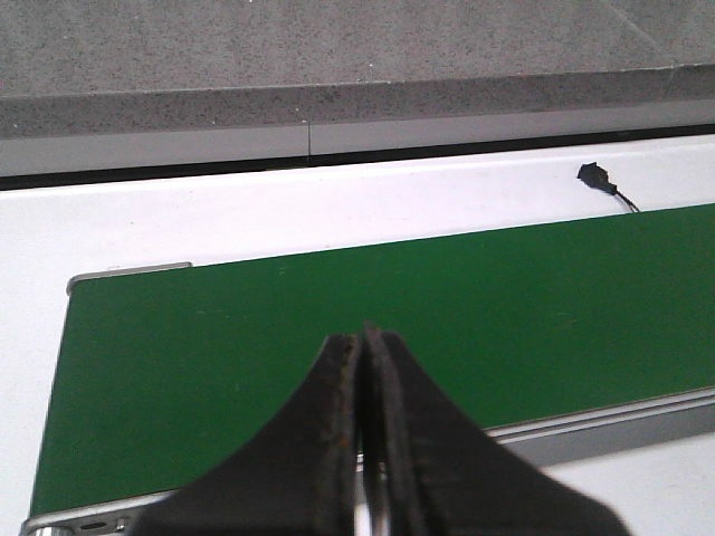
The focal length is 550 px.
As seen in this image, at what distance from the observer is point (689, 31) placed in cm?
62.1

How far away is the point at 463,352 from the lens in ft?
1.10

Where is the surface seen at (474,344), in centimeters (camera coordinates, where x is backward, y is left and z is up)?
(-34.1, -7.2, -6.3)

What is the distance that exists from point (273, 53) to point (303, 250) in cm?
20.2

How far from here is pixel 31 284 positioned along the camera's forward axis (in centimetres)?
44.1

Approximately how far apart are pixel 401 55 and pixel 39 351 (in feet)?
1.34

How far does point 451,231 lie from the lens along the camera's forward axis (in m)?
0.51

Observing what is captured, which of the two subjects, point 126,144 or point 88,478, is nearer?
point 88,478

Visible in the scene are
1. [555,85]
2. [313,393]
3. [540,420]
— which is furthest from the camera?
[555,85]

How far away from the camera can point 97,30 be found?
55.0 centimetres

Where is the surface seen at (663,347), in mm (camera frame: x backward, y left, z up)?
(-344, -190, -65)

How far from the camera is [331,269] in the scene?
38.0 cm

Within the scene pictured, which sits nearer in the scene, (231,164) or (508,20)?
(231,164)

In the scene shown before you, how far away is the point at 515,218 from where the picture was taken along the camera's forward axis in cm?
52.7

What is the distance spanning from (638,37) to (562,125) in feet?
0.41

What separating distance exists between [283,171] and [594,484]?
385mm

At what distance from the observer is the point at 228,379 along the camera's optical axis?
317mm

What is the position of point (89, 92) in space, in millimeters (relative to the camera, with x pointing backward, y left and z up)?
(-471, 229, 129)

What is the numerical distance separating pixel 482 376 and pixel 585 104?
0.38 meters

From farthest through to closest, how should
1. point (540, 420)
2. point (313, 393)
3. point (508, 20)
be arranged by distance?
point (508, 20), point (540, 420), point (313, 393)

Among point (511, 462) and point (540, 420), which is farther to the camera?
point (540, 420)

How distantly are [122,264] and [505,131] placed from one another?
16.01 inches

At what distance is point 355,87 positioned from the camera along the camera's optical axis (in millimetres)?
509
